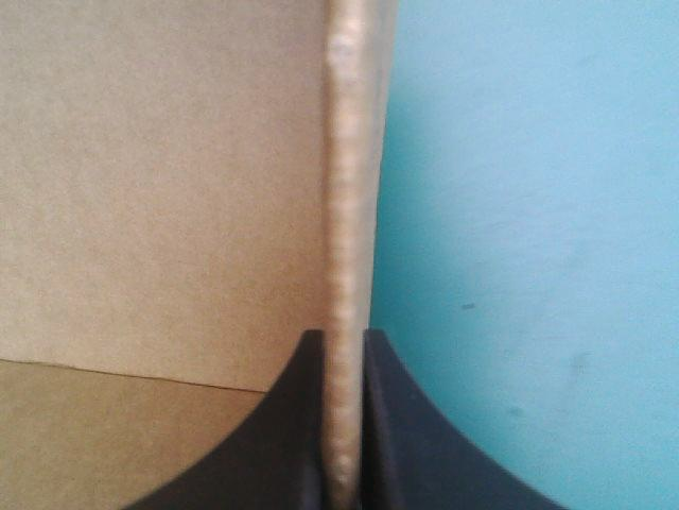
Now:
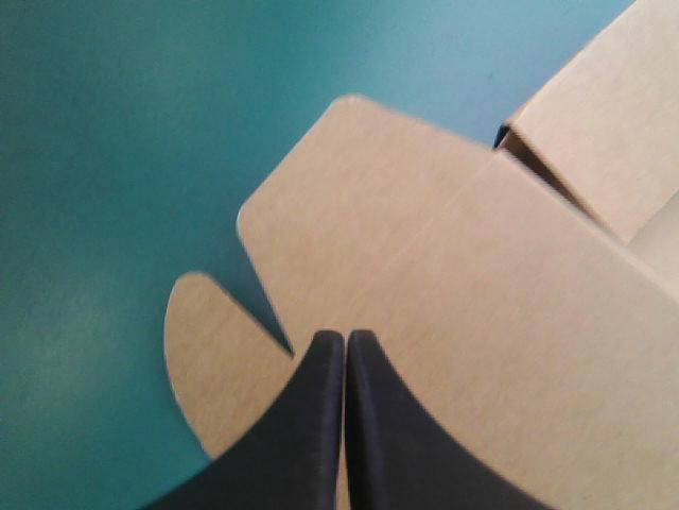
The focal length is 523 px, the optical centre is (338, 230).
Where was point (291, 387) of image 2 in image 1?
on the gripper
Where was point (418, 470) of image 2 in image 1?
on the gripper
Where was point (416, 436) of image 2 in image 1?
on the gripper
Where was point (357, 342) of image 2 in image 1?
on the gripper
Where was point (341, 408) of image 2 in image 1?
on the gripper
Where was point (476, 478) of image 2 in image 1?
on the gripper
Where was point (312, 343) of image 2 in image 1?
on the gripper
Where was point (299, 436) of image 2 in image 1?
on the gripper
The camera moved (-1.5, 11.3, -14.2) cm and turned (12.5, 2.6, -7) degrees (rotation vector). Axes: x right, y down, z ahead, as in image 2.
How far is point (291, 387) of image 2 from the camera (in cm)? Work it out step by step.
Match in image 1: it moves with the camera, so can't triangulate
Depth by eye ≈ 9.2 cm
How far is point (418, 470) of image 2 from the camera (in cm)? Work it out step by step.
Match in image 1: it moves with the camera, so can't triangulate
Depth by eye ≈ 6.8 cm
